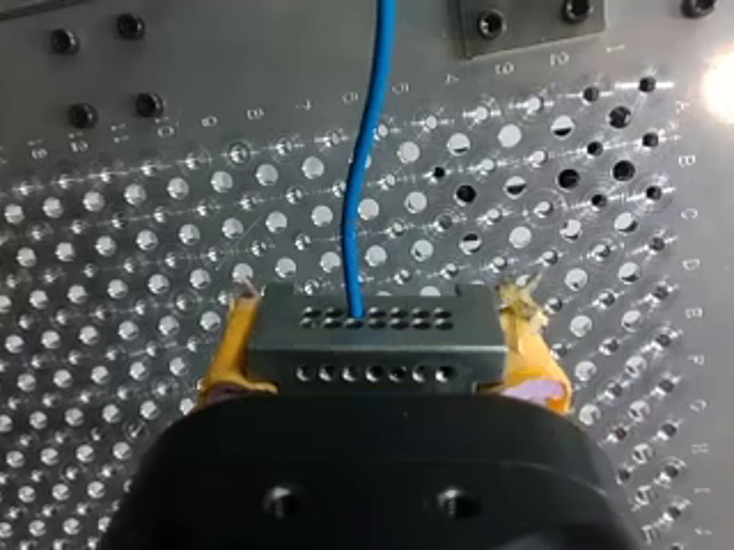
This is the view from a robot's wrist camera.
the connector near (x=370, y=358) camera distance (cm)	10.9
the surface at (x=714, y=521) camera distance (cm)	31.7
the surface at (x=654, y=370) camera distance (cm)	30.5
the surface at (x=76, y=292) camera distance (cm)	32.5
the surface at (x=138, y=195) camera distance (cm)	30.9
